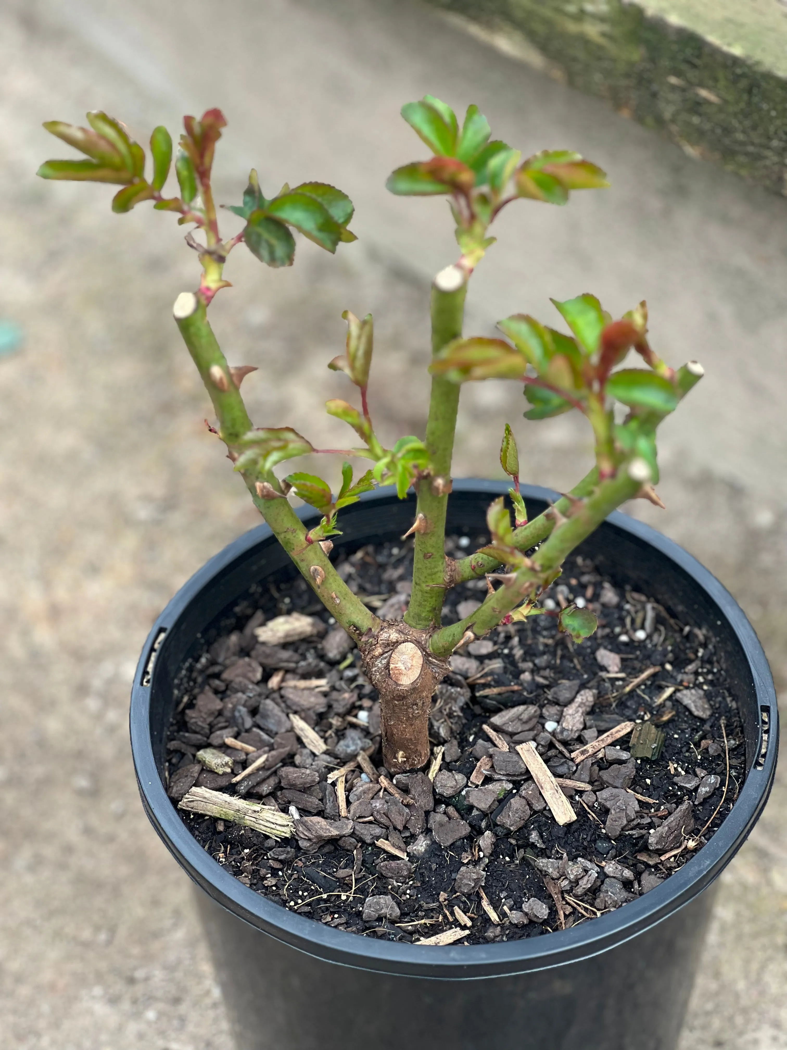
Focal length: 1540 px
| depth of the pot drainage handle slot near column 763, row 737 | 67.9 centimetres |
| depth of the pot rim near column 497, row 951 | 60.7 centimetres |
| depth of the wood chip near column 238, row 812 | 69.0 centimetres |
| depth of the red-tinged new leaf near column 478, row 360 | 54.1 centimetres |
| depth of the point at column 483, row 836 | 68.4 centimetres |
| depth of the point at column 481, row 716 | 74.4 centimetres |
